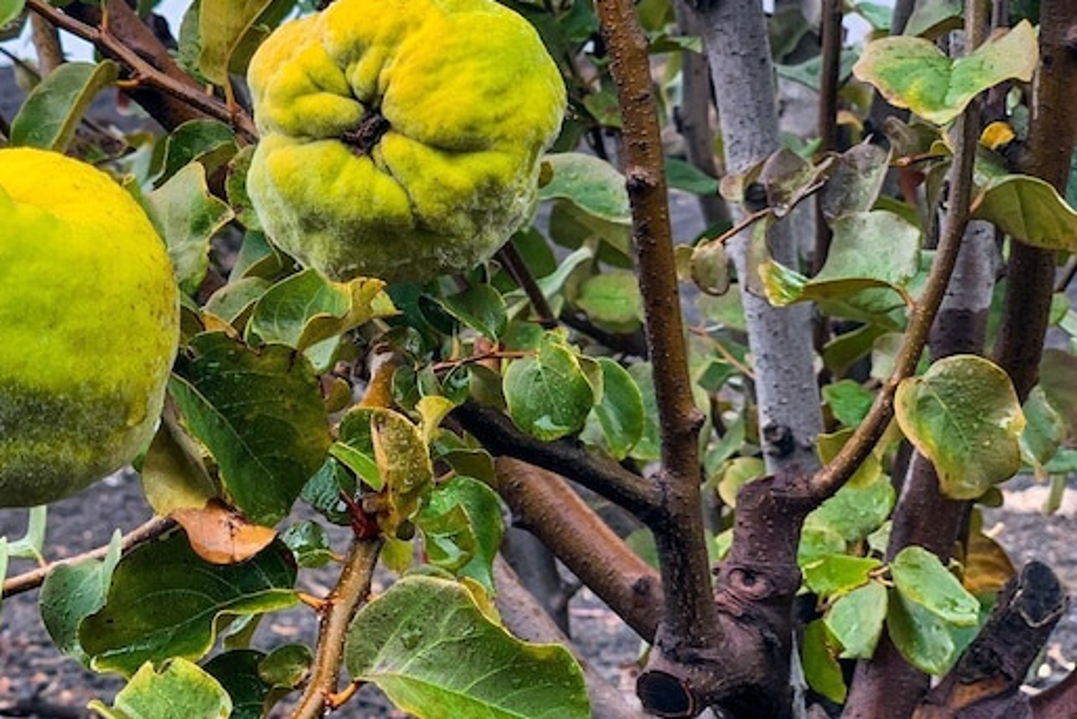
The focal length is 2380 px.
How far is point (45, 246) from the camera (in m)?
0.587
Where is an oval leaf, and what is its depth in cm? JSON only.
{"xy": [472, 684], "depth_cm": 61.1}
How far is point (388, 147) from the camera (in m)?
0.643
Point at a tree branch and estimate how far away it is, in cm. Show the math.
Pixel: (564, 462)
Opposite edges: (455, 411), (663, 508)
Size in pixels = sqrt((663 - 455)**2 + (508 - 411)**2) = 230 px
True size ~ 7.3 cm
Depth = focal length * true size / size in pixels = 2380 * 7.3 / 230 = 75.5 cm
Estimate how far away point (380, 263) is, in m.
0.658
